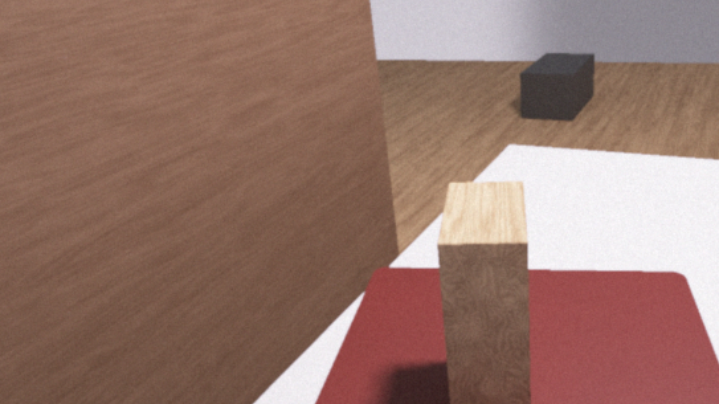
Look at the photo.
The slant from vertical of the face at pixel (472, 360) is 0 degrees.
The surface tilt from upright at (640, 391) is 90 degrees.
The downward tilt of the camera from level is 24 degrees.
